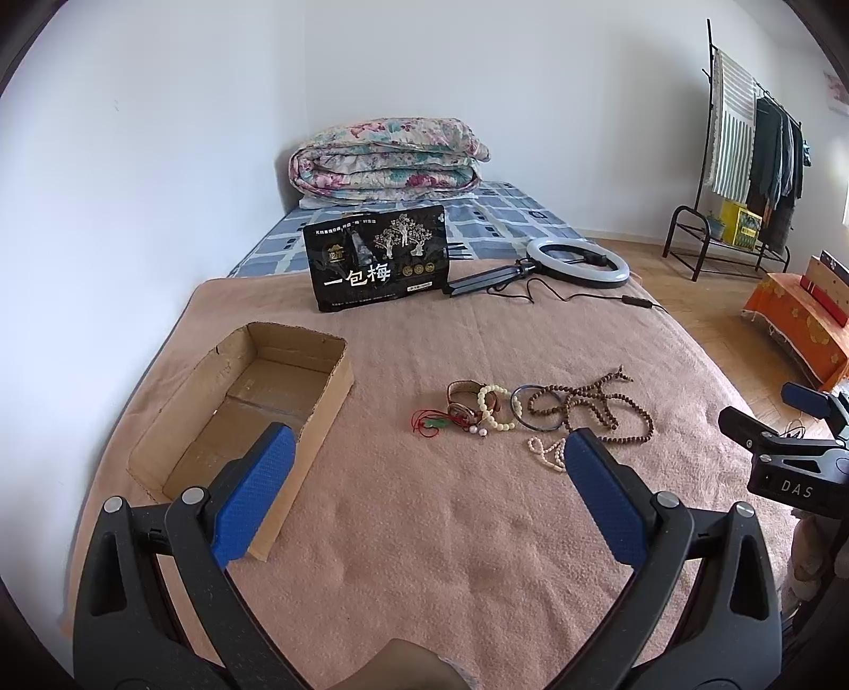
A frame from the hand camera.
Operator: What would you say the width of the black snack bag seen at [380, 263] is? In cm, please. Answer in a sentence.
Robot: I'd say 14.9 cm.
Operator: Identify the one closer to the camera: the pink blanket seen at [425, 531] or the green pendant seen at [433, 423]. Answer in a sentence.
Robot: The pink blanket is nearer the lens.
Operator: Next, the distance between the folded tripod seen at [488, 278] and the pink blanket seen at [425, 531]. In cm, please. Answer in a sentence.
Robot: It's about 44.1 cm.
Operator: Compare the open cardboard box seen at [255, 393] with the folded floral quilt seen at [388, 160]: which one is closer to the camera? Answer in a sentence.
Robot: The open cardboard box is closer to the camera.
